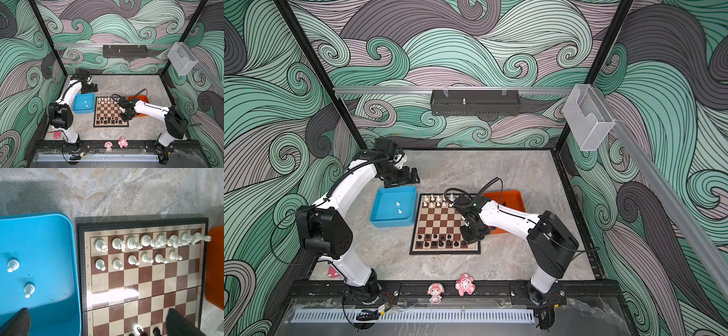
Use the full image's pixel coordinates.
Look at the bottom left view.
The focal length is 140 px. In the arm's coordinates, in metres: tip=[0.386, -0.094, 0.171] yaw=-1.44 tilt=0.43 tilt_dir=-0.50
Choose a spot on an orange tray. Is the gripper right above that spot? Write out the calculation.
Orange tray: at (222, 278)
Where the gripper would land: (75, 263)
Offset right in the picture ≈ 0.323 m
Offset up in the picture ≈ -0.068 m
Picture right, in the arm's axes = (cos(yaw), sin(yaw)) = (cos(-1.44), sin(-1.44)) = (0.130, -0.991)
Picture up, in the arm's axes = (-sin(yaw), cos(yaw)) = (0.991, 0.130)
Move = offset right · picture right + offset up · picture up = 0.323 · (0.130, -0.991) + (-0.068) · (0.991, 0.130) = (-0.025, -0.329) m
New position = tip + move = (0.386, -0.094) + (-0.025, -0.329) = (0.361, -0.423) m
Distance to move = √((-0.025)² + (-0.329)²) = 0.330 m
Lined up (within 0.02 m)? 0.330 ≥ 0.02, so no
